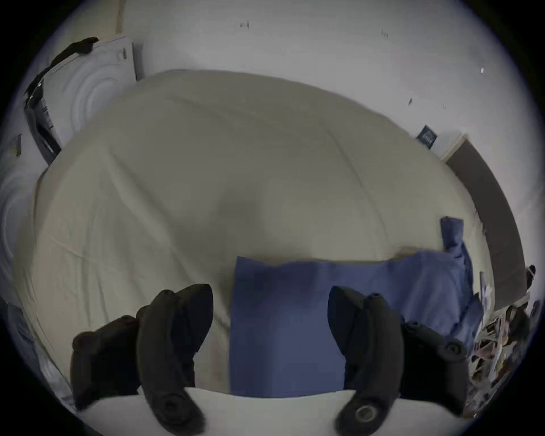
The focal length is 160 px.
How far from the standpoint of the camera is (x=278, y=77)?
22.96 inches

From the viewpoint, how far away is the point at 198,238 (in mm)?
147

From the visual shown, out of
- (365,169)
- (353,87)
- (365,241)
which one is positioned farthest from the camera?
(353,87)

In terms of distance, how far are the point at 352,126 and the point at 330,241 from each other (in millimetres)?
383

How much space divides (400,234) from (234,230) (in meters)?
0.250

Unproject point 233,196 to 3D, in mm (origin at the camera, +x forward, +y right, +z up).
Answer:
(178, -44, 26)

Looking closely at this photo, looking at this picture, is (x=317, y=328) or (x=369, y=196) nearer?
(x=317, y=328)

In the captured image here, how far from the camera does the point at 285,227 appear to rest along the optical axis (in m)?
0.171

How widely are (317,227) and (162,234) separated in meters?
0.169

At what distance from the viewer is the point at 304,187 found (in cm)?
20.5

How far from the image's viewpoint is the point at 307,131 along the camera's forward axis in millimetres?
285

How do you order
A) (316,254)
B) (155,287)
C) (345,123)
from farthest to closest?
1. (345,123)
2. (316,254)
3. (155,287)

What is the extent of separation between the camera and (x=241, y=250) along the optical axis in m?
0.150

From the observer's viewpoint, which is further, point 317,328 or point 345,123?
point 345,123

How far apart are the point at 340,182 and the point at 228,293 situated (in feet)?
0.693

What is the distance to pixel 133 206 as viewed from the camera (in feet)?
0.477

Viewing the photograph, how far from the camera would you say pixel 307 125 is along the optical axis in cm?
30.1

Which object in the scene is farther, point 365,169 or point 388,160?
point 388,160

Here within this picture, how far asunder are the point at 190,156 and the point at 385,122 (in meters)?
0.824

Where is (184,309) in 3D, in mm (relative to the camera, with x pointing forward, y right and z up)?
(69, -47, -49)

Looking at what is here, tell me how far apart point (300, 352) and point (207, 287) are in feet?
0.336

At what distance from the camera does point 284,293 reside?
137 mm

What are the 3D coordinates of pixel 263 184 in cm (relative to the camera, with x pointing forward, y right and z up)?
(19.4, -1.1, 4.1)
